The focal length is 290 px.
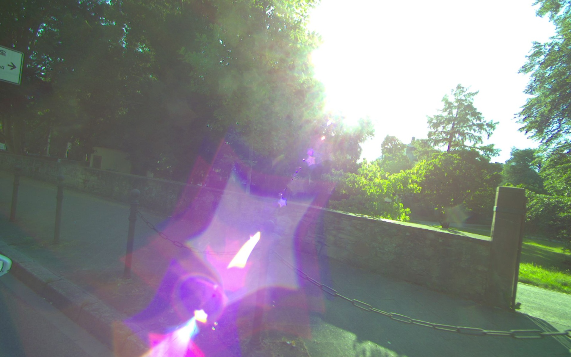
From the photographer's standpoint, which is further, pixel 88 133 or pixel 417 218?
pixel 417 218

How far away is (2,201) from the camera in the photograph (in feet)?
24.3

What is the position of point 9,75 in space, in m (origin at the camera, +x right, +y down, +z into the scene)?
(-10.38, -4.01, 10.97)

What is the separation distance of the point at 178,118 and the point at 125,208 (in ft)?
17.5

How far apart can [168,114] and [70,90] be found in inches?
143

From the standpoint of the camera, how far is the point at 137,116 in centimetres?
1235

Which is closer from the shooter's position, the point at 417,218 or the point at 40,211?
the point at 40,211

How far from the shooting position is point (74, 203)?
8.34 m

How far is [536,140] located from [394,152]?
40333 mm

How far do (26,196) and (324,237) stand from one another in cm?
898

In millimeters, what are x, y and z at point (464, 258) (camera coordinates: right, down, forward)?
(2571, 1001, 4236)

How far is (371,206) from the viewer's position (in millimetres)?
7438

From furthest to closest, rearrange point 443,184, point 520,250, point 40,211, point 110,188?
point 443,184 > point 110,188 > point 40,211 > point 520,250

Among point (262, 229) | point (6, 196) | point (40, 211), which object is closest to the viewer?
point (262, 229)

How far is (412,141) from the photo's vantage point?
57482mm

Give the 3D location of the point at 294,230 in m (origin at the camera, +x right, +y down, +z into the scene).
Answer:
(0.15, 0.86, 5.91)

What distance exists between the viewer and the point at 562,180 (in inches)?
653

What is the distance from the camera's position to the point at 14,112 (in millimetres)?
16756

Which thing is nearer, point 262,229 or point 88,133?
point 262,229

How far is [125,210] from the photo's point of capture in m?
8.24

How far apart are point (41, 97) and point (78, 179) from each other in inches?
310

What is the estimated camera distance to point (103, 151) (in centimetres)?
1871

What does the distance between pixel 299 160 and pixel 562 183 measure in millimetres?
15039
